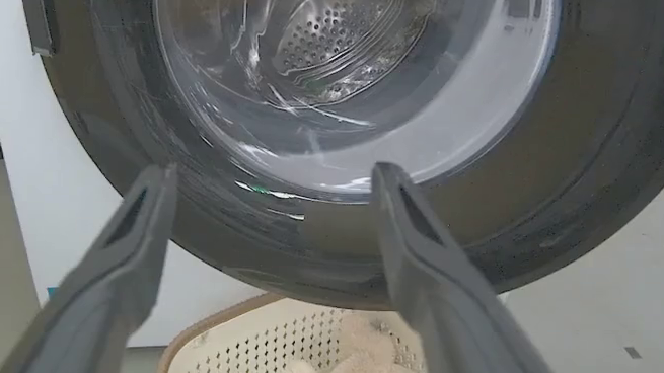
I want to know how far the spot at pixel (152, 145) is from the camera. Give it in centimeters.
The spot at pixel (152, 145) sits about 45.4 cm away.
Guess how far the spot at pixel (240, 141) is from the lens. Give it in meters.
Depth: 0.509 m.
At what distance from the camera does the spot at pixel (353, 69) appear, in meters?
About 0.530 m from the camera.
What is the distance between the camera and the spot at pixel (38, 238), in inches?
Maybe 20.8 in.
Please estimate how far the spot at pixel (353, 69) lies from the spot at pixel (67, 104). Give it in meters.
That's roughly 0.286 m.
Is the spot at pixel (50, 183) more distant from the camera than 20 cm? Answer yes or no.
Yes.
